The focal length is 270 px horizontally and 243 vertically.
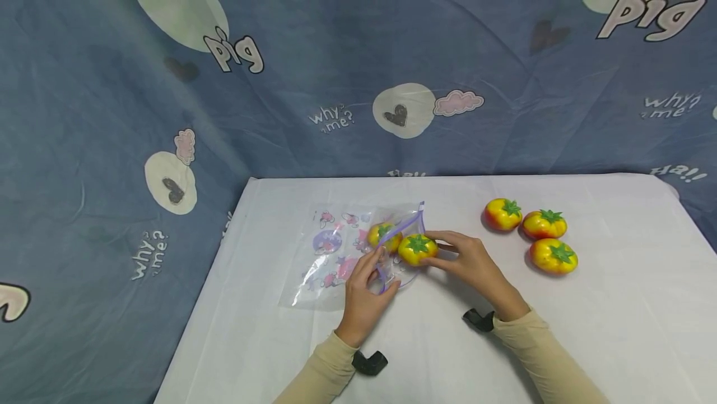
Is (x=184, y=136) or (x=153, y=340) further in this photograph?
(x=184, y=136)

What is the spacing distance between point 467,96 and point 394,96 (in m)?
0.14

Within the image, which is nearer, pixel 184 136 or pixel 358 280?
pixel 358 280

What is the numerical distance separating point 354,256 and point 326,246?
0.07 metres

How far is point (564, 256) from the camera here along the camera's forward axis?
1.540ft

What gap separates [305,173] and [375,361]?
482mm

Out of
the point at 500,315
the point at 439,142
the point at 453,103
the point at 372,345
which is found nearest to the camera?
the point at 500,315

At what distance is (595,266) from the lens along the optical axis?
49.3 cm

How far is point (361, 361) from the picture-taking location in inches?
16.94

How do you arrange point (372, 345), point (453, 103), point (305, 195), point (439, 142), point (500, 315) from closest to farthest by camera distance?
point (500, 315) < point (372, 345) < point (453, 103) < point (439, 142) < point (305, 195)

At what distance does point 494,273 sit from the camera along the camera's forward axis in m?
0.43

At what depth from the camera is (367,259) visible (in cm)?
47.4

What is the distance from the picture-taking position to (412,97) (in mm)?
494

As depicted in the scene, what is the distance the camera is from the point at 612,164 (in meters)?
0.62

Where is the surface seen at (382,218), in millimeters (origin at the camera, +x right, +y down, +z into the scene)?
(33, 42, 616)

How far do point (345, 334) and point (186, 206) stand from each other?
0.39m

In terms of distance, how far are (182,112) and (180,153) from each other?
0.316 feet

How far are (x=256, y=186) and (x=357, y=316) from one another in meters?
0.48

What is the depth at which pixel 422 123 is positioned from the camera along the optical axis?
546mm

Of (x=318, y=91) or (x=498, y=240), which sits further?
(x=498, y=240)

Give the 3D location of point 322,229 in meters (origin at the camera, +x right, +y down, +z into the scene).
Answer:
(-0.103, 0.071, 0.623)

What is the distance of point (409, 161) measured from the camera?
64.9 cm

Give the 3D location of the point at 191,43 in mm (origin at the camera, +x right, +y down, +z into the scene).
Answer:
(-291, -289, 447)
